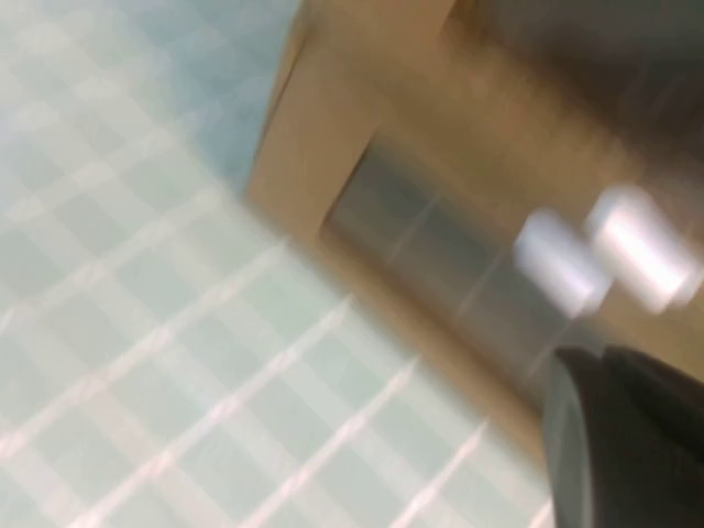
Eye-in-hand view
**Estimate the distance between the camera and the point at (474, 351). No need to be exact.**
13 inches.

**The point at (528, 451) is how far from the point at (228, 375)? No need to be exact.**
6 inches.

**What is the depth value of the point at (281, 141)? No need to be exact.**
12 inches.

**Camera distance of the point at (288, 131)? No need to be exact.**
12 inches.

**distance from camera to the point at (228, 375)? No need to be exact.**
13 inches.

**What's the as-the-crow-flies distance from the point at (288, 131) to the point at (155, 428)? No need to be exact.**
6 inches.

